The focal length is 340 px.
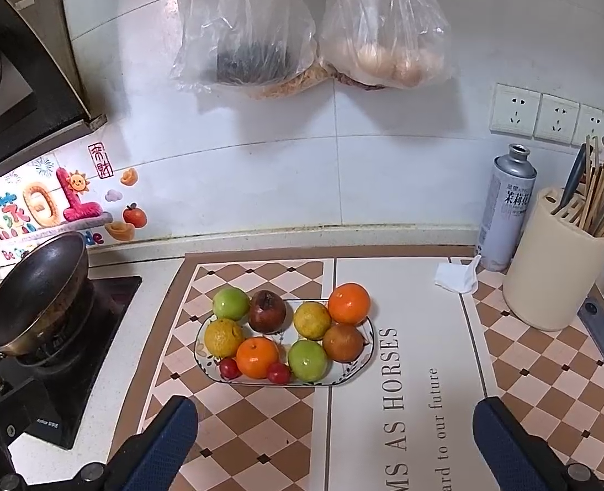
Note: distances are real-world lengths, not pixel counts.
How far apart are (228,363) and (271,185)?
13.02 inches

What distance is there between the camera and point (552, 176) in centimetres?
52.6

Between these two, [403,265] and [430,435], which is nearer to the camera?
[430,435]

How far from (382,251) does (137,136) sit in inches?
21.04

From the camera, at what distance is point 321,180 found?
619 mm

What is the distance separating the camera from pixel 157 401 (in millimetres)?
461

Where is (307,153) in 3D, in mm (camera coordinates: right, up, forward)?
(7, 163, 585)

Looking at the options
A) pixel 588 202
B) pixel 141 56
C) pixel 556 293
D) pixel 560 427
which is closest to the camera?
pixel 560 427

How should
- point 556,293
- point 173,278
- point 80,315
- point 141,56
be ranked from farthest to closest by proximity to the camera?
point 173,278
point 80,315
point 141,56
point 556,293

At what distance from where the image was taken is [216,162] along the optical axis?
61.0cm

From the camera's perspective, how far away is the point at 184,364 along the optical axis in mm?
513

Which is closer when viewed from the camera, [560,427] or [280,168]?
[560,427]

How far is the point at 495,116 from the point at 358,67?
10.53 inches

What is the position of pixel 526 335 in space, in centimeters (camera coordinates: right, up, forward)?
(37.4, -13.8, 46.4)

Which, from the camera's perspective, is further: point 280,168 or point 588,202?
point 280,168

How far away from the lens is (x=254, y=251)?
2.358ft

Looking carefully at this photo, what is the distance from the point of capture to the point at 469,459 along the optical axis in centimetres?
33.0

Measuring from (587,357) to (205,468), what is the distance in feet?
2.077

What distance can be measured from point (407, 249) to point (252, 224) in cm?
31.8

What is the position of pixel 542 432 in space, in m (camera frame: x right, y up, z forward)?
(0.333, -0.247, 0.330)

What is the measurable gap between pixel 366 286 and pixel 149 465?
1.799ft

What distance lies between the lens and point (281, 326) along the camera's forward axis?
21.24 inches

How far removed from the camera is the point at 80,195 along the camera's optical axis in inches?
26.10
